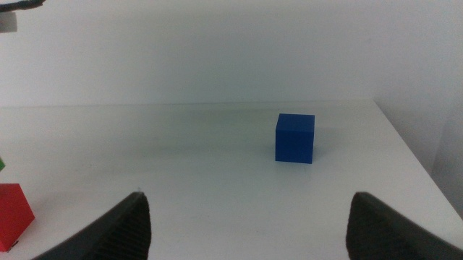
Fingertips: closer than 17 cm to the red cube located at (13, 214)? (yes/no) no
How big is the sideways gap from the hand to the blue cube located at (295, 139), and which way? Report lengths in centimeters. 7.6 cm to the right
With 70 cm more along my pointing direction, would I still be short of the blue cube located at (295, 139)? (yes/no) no
